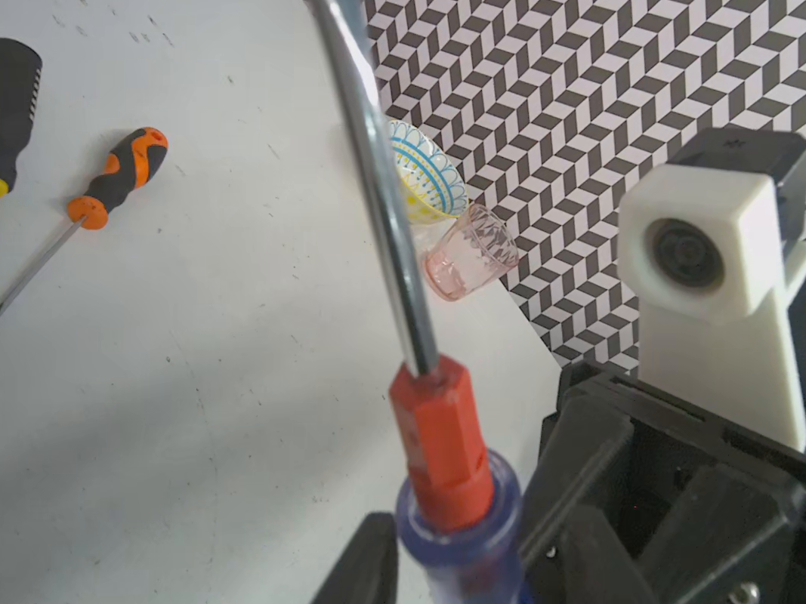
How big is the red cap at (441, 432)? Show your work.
Actual span ≈ 2.4 cm
Edges: (427, 375), (464, 528)
Apparent span = √((464 − 427)² + (528 − 375)²) = 157 px
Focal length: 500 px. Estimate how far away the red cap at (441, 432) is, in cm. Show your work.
Distance = focal length × actual span ÷ apparent span = 500 × 2.4 ÷ 157 = 7.6 cm
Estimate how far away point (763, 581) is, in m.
0.121
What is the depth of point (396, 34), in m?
0.702
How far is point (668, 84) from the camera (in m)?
0.596
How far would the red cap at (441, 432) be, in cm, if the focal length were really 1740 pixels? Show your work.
Distance = focal length × actual span ÷ apparent span = 1740 × 2.4 ÷ 157 = 26.6 cm
